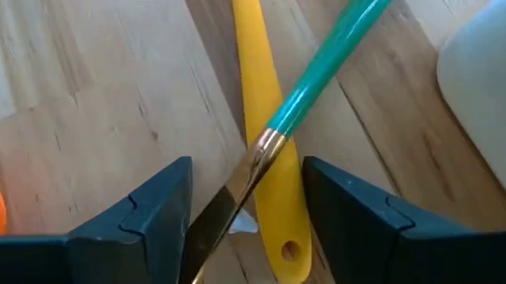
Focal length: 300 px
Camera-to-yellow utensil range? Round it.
Around 9 cm
